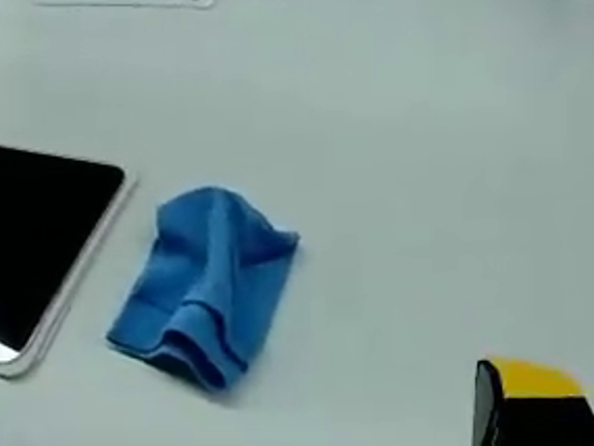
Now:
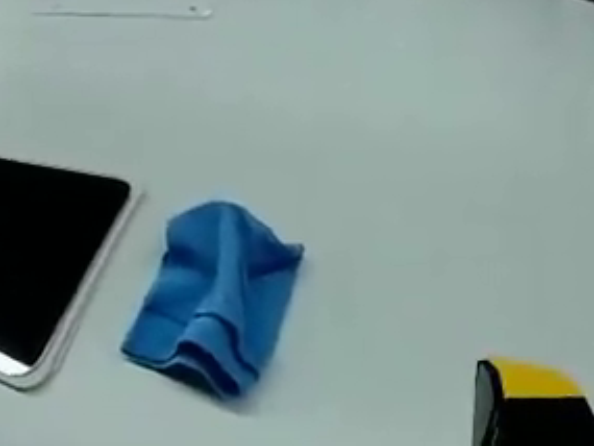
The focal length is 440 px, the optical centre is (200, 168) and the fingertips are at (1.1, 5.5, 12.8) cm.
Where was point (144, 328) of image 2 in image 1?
[132, 316]
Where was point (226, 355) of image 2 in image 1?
[212, 345]
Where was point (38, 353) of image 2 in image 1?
[25, 340]
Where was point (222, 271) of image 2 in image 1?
[212, 259]
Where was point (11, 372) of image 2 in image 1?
out of view
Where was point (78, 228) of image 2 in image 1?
[70, 215]
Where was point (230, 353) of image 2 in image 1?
[216, 343]
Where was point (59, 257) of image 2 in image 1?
[50, 244]
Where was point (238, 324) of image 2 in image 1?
[226, 313]
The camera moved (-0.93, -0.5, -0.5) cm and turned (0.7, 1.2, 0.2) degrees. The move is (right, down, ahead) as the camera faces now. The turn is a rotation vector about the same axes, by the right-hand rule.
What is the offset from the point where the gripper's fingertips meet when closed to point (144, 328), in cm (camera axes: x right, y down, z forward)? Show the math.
In image 1: (132, 316)
Lens distortion: small
With the camera's turn undone = (132, 316) rotated by (-0.7, -1.2, -0.2) degrees = (123, 323)
Parallax in x = 123 - 144 = -21 px
Pixels from centre = 123 - 200 = -77 px
Depth = (focal length × move right - pixels from centre × move ahead) / parallax = (440 × (-0.93) - (-77) × (-0.5)) / (-21) = (-409.2 - 38.5) / (-21) = -447.7 / (-21) = 21.3 cm
Right of the camera ≈ -2.8 cm
Down from the camera ≈ 8.2 cm
From the fingertips = (right, down, depth) - fingertips = (-2.8, 8.2, 21.3) - (1.1, 5.5, 12.8) = (-3.9, 2.7, 8.5) cm
Would closing now pinch that exact spot? no
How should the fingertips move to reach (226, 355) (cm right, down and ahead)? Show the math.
In image 1: (212, 345)
Lens distortion: noticeable, but triangulation still works here
With the camera's turn undone = (212, 345) rotated by (-0.7, -1.2, -0.2) degrees = (203, 351)
Parallax in x = 203 - 226 = -23 px
Pixels from centre = 203 - 200 = 3 px
Depth = (focal length × move right - pixels from centre × move ahead) / parallax = (440 × (-0.93) - 3 × (-0.5)) / (-23) = (-409.2 - (-1.5)) / (-23) = -407.7 / (-23) = 17.7 cm
Right of the camera ≈ 1.1 cm
Down from the camera ≈ 8.1 cm
From the fingertips = (right, down, depth) - fingertips = (1.1, 8.1, 17.7) - (1.1, 5.5, 12.8) = (0.0, 2.6, 4.9) cm
Would closing now pinch that exact spot? no
